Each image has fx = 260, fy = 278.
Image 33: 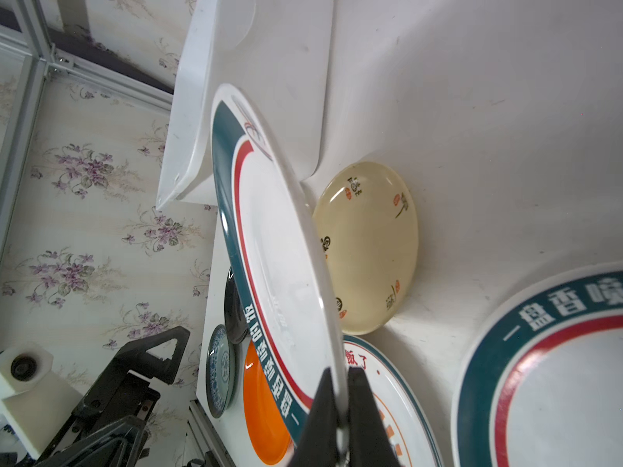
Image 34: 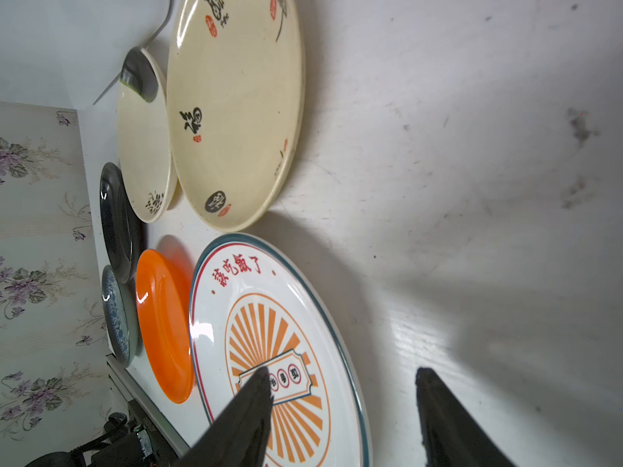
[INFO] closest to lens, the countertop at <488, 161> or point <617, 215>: point <617, 215>
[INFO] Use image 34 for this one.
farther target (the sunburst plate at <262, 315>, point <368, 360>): the sunburst plate at <262, 315>
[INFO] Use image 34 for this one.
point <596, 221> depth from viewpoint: 65 millimetres
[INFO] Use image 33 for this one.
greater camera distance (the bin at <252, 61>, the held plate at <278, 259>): the bin
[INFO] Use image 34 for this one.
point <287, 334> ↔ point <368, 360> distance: 56 millimetres
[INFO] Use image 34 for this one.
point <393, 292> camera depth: 113 millimetres
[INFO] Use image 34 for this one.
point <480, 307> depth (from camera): 88 millimetres
